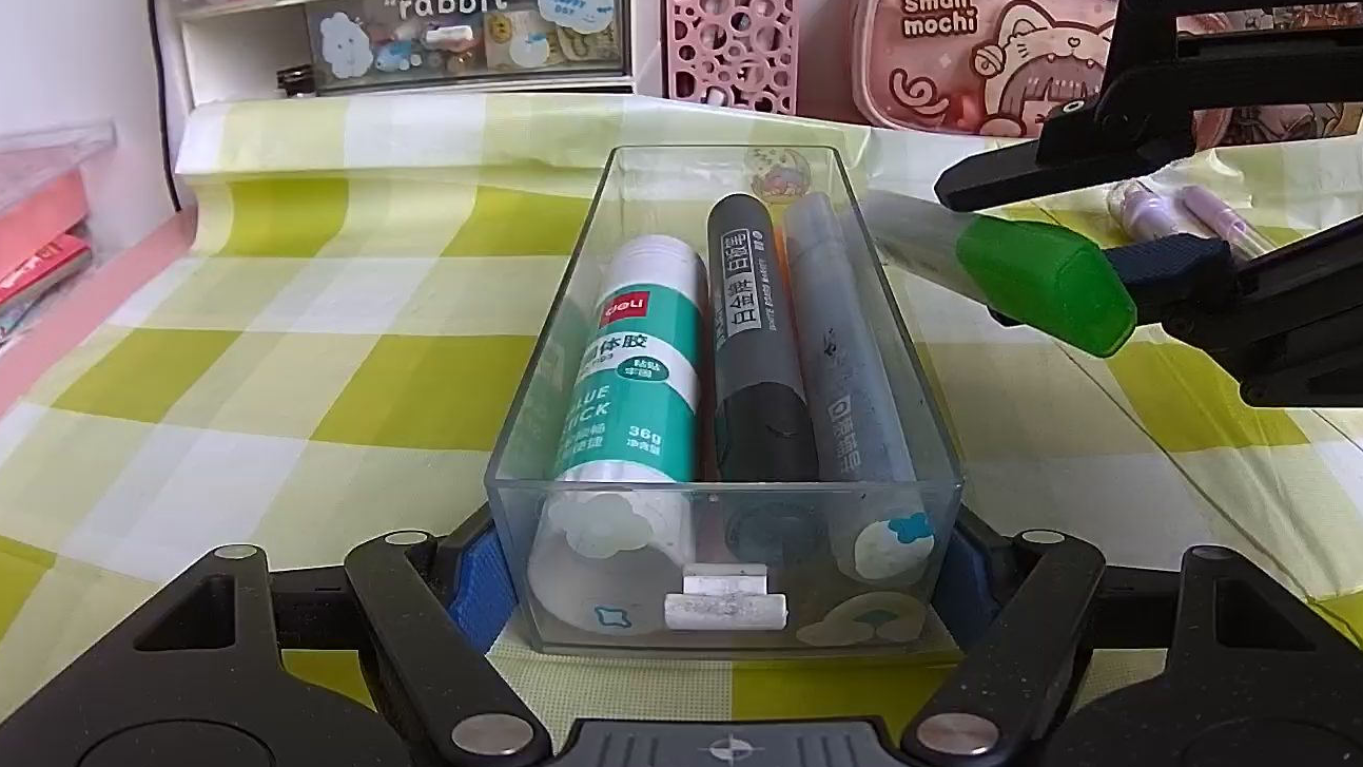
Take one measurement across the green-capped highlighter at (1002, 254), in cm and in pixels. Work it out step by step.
Physical size ~ 1.8 cm
Edge pixels: (982, 303), (1017, 221)
Apparent size = sqrt((1017 - 982)**2 + (303 - 221)**2) = 89 px
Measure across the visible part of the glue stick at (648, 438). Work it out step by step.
Physical size ~ 2.6 cm
Edge pixels: (567, 418), (694, 450)
Apparent size = sqrt((694 - 567)**2 + (450 - 418)**2) = 131 px
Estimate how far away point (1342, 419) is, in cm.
18.7
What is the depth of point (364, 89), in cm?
30.8
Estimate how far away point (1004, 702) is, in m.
0.062
